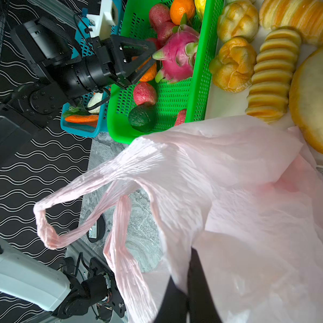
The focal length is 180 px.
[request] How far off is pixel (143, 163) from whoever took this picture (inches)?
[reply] Around 5.0 inches.
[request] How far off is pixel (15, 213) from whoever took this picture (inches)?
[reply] Around 26.5 inches.
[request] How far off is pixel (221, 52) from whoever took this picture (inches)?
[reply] Around 12.7 inches.
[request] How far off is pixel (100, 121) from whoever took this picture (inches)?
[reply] Around 19.5 inches.
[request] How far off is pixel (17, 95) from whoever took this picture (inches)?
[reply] Around 12.8 inches.
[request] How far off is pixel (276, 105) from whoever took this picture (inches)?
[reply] Around 10.2 inches.
